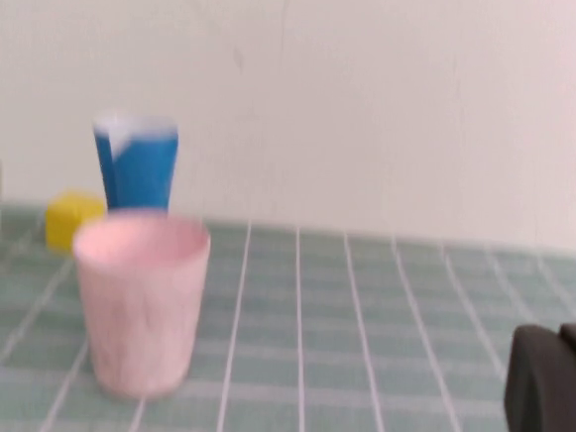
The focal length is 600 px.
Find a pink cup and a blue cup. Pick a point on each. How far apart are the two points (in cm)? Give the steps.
Pink cup: at (142, 259), depth ~ 40.3 cm
Blue cup: at (137, 147), depth ~ 41.5 cm
Difference in the image plane ~ 7.7 cm
Depth difference = 41.5 - 40.3 = 1.2 cm
Straight-line distance = sqrt(difference in the image plane**2 + depth difference**2) = sqrt(7.7**2 + 1.2**2) = 7.8 cm
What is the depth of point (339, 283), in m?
0.525
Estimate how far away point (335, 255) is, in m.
0.574
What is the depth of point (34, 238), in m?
0.540
